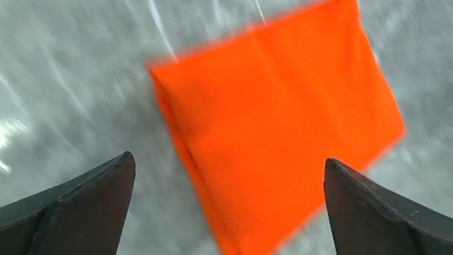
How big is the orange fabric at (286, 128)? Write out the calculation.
Actual size ≈ 18.7 cm
Edge pixels: (248, 30), (318, 208)
Size in the image = √((318 − 248)² + (208 − 30)²) = 191 px
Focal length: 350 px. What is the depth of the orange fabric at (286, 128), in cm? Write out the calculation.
Distance from the camera = focal length × actual size / size in the image = 350 × 18.7 / 191 = 34.3 cm
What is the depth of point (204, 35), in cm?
31.5
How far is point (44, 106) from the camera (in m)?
0.25
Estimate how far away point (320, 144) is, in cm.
35.7
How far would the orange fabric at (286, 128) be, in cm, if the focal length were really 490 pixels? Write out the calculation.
Distance from the camera = focal length × actual size / size in the image = 490 × 18.7 / 191 = 48.0 cm
